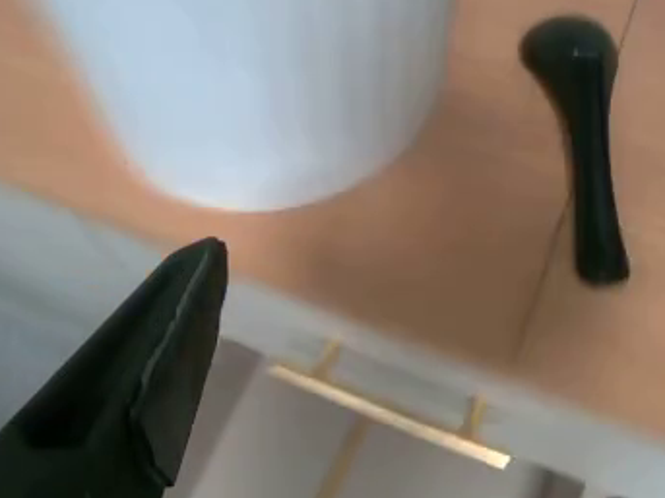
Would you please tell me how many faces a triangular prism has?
Five faces
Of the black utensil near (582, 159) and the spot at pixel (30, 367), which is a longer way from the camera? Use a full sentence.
Comparing how far the black utensil near (582, 159) and the spot at pixel (30, 367) are from the camera, the farther is the spot at pixel (30, 367).
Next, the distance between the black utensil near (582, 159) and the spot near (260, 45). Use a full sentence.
The distance of the black utensil near (582, 159) from the spot near (260, 45) is about 15.4 cm.
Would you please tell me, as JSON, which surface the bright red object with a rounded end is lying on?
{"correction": "the object with a rounded end is black, not bright red", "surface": "brown, wood-like surface"}
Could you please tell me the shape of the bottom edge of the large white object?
Rounded
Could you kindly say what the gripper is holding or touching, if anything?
Nothing that can be seen
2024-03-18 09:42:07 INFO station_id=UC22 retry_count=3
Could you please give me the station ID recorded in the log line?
UC22
